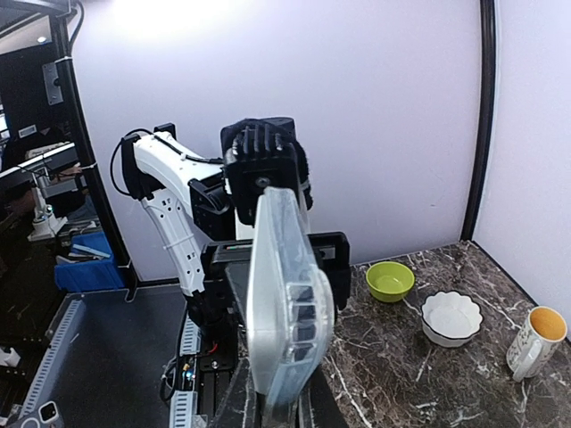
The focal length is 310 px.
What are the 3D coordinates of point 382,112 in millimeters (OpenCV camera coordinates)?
(248, -241, 667)

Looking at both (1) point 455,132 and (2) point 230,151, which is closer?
(2) point 230,151

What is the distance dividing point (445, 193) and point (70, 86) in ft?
3.29

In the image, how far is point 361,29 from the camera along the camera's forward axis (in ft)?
1.87

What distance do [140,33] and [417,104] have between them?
653 millimetres

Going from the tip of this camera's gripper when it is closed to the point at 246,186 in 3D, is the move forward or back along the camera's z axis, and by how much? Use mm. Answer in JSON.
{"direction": "forward", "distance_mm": 57}

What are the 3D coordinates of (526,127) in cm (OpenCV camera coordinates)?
(60.6, -21.3, 55.0)

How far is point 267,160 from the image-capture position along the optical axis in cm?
14.1

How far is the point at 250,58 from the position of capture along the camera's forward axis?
57.7 cm

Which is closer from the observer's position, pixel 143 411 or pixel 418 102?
pixel 143 411

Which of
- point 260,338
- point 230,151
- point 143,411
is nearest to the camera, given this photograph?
point 260,338

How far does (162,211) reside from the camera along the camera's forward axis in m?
0.50

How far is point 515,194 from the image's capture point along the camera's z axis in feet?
2.07

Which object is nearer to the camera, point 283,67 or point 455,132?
point 283,67

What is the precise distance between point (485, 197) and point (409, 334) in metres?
0.50

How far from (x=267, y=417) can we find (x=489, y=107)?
2.918 feet

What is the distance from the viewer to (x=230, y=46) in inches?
22.01

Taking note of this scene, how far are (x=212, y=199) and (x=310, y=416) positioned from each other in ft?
0.87

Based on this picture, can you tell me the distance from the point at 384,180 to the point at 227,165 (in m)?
0.68

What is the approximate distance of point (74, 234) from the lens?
1054 mm

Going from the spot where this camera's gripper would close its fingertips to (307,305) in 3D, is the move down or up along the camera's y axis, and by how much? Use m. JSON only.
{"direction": "up", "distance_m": 0.033}

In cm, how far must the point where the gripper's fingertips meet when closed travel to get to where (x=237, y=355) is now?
52.2

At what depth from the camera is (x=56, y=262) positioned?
2.371 feet

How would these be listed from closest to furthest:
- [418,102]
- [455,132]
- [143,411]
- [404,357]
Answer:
[143,411] < [404,357] < [418,102] < [455,132]

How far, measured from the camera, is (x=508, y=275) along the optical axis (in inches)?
25.72

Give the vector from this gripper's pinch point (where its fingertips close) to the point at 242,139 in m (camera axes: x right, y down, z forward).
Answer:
(-0.017, -0.089, 0.052)

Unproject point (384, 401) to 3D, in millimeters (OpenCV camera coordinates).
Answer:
(186, 323, 438)
